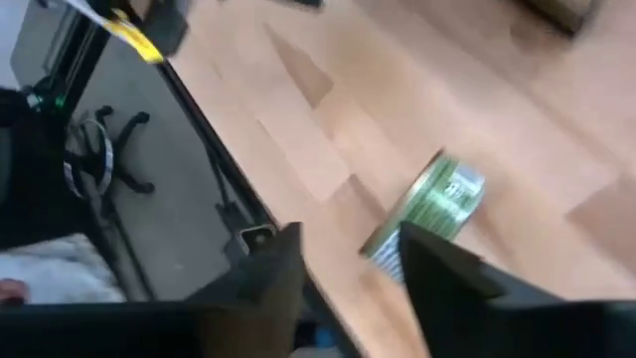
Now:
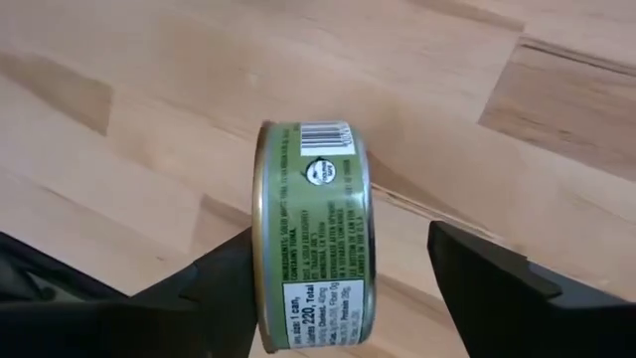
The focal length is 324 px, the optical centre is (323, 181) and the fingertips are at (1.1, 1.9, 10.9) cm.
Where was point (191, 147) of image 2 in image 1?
[363, 141]
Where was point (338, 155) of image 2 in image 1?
[467, 189]
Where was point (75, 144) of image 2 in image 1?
[291, 104]
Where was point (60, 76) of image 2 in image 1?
[302, 60]
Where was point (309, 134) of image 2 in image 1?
[459, 168]
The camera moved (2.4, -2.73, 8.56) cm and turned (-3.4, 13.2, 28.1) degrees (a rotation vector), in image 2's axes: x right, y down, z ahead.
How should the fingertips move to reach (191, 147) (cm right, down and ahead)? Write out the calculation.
Same point in image 1: (363, 141)
Lens distortion: small
With the camera's turn undone = (363, 141) rotated by (3.4, -13.2, -28.1) degrees = (262, 126)
Parallax in x = 262 - 191 = 71 px
Pixels from centre = 262 - 323 = -61 px
Depth = (focal length * move right - pixels from centre * move ahead) / parallax = (324 * 2.4 - (-61) * 8.56) / 71 = (777.6 - (-522.16)) / 71 = 1299.76 / 71 = 18.3 cm
Right of the camera = (x - centre x) * depth / focal length = (191 - 323) * 18.3 / 324 = -7.5 cm
Down from the camera = (y - centre y) * depth / focal length = (147 - 181) * 18.3 / 324 = -1.9 cm
From the fingertips = (right, down, depth) - fingertips = (-7.5, -1.9, 18.3) - (1.1, 1.9, 10.9) = (-8.6, -3.8, 7.4) cm
Would closing now pinch that exact spot? no
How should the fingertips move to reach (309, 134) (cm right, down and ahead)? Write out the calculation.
Same point in image 1: (459, 168)
Lens distortion: small
With the camera's turn undone = (459, 168) rotated by (3.4, -13.2, -28.1) degrees = (356, 109)
Parallax in x = 356 - 309 = 47 px
Pixels from centre = 356 - 323 = 33 px
Depth = (focal length * move right - pixels from centre * move ahead) / parallax = (324 * 2.4 - 33 * 8.56) / 47 = (777.6 - 282.48) / 47 = 495.12 / 47 = 10.5 cm
Right of the camera = (x - centre x) * depth / focal length = (309 - 323) * 10.5 / 324 = -0.5 cm
Down from the camera = (y - centre y) * depth / focal length = (134 - 181) * 10.5 / 324 = -1.5 cm
From the fingertips = (right, down, depth) - fingertips = (-0.5, -1.5, 10.5) - (1.1, 1.9, 10.9) = (-1.6, -3.4, -0.4) cm
Would closing now pinch that exact spot? no
